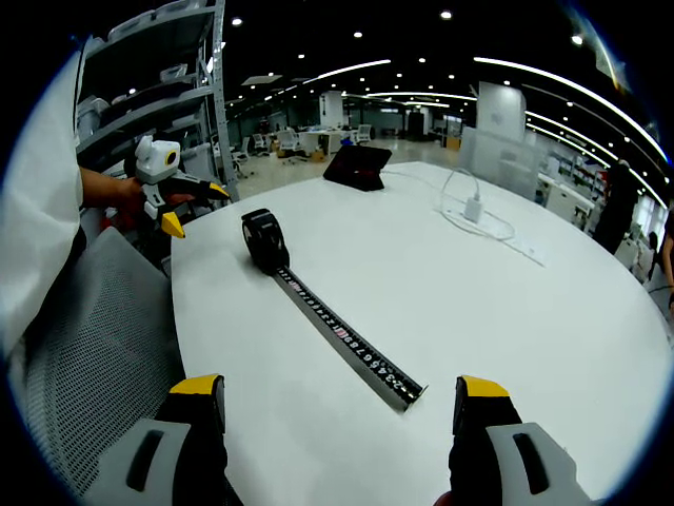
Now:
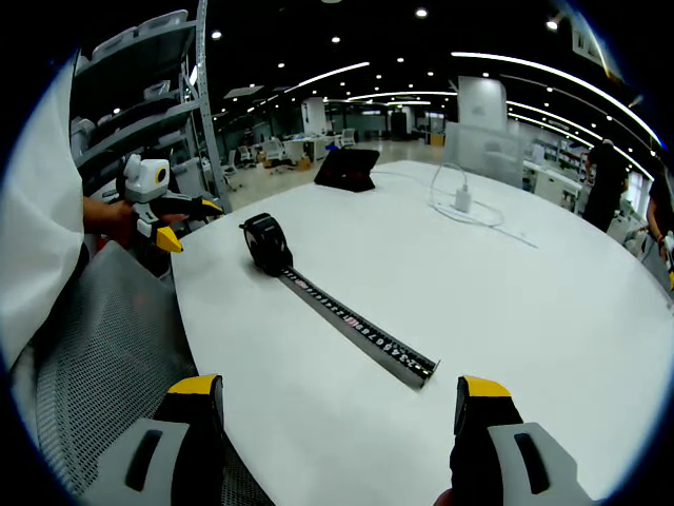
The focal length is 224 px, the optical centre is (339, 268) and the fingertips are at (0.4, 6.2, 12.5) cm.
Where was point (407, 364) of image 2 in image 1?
[392, 385]
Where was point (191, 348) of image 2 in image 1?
[179, 341]
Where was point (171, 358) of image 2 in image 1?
[159, 350]
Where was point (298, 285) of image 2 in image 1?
[292, 286]
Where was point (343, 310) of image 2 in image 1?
[334, 319]
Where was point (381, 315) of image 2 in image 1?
[370, 326]
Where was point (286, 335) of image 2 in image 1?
[275, 339]
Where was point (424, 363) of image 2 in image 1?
[410, 386]
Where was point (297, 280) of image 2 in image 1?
[291, 282]
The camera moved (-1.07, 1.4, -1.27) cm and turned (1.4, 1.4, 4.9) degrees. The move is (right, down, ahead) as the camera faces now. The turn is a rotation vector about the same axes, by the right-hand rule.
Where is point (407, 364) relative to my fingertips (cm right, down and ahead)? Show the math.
Same point in image 1: (392, 385)
Lens distortion: too large to triangulate
Depth ~ 18.6 cm
Right of the camera ~ 6.2 cm
Down from the camera ~ 8.8 cm
Offset = (right, down, depth) - fingertips = (6.2, 8.8, 18.6) - (0.4, 6.2, 12.5) = (5.8, 2.6, 6.1) cm
Is that point where the fingertips would close? no
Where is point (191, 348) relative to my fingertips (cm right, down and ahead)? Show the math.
Same point in image 1: (179, 341)
Lens distortion: too large to triangulate
Depth ~ 22.1 cm
Right of the camera ~ -18.6 cm
Down from the camera ~ 10.0 cm
Offset = (right, down, depth) - fingertips = (-18.6, 10.0, 22.1) - (0.4, 6.2, 12.5) = (-19.0, 3.8, 9.6) cm
Is that point where the fingertips would close? no
